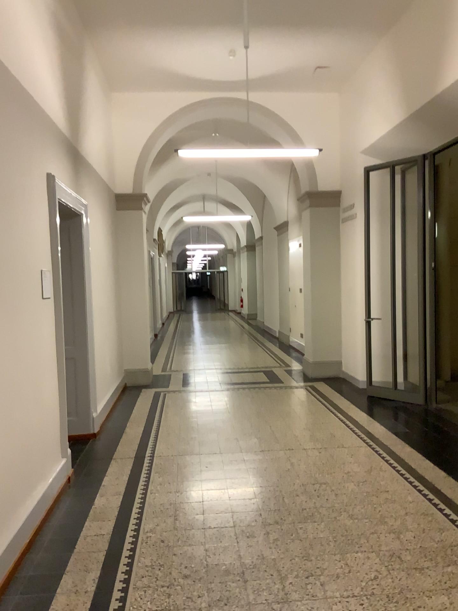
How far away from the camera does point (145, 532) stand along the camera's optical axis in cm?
324

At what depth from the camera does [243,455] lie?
14.9 feet

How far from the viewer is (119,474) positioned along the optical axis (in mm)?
4176

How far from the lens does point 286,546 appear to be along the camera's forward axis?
9.98 feet

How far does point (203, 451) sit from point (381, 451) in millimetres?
1628

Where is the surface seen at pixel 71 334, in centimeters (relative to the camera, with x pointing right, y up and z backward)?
(-144, -33, -466)

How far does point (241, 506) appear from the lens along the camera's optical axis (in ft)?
11.7

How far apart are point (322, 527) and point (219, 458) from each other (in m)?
1.42

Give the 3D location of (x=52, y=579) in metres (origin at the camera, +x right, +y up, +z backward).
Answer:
(-0.96, -1.53, -2.75)

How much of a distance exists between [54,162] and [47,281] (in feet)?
3.66

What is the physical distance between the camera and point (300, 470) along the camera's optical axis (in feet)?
13.8

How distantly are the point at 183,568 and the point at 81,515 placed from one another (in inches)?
38.6

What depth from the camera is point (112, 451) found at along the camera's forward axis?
4.77m

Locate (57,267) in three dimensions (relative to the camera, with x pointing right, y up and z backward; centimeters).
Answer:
(-132, 24, -390)

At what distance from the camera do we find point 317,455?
4.49 meters

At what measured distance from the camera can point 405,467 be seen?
418 centimetres
